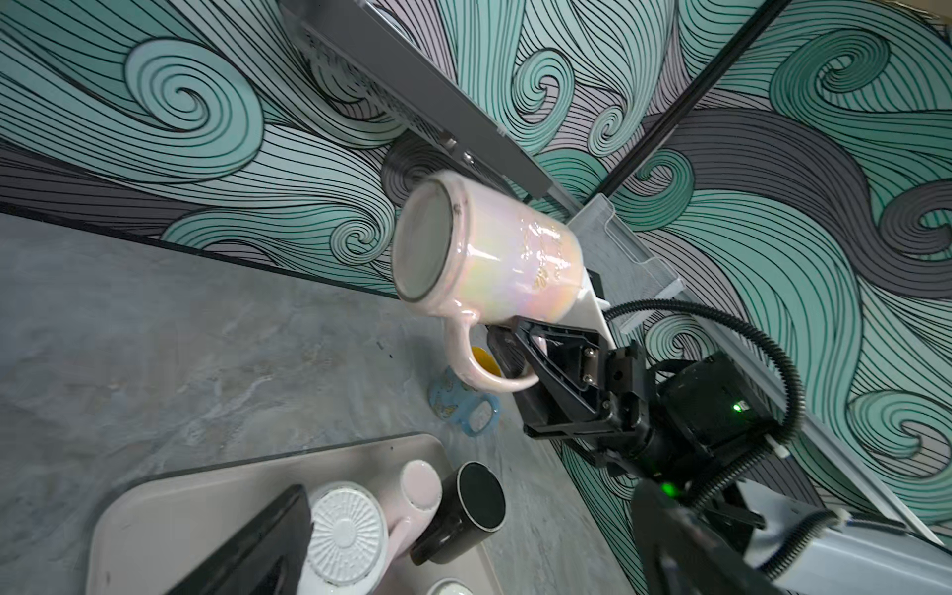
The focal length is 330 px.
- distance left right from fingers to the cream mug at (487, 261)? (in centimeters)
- Right 1.3 cm.
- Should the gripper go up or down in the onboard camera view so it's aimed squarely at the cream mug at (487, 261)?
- Up.
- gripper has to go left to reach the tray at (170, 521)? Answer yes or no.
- Yes.
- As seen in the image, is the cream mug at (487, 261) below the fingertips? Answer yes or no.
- No.
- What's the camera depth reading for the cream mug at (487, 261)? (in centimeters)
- 20.0 cm.
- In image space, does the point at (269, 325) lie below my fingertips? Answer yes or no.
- No.
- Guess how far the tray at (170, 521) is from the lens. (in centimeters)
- 29.3 cm.
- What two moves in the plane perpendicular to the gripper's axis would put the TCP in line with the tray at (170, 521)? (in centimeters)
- Left 26.1 cm, then down 20.2 cm.
